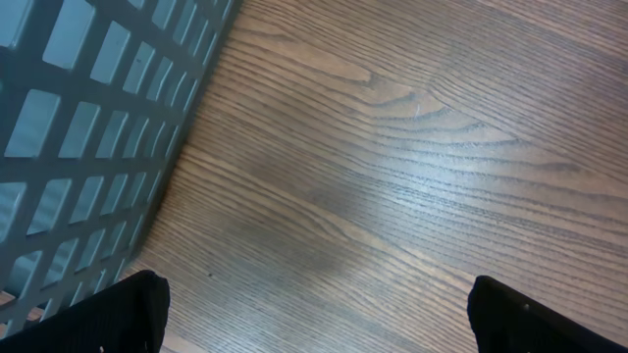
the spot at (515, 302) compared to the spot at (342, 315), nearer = the spot at (515, 302)
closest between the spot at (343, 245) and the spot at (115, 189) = the spot at (115, 189)
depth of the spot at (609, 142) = 25.8 centimetres
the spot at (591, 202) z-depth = 25.9 centimetres
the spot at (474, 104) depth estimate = 26.5 centimetres
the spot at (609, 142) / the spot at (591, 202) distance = 5.1 centimetres
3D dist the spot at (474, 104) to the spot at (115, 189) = 27.1 centimetres
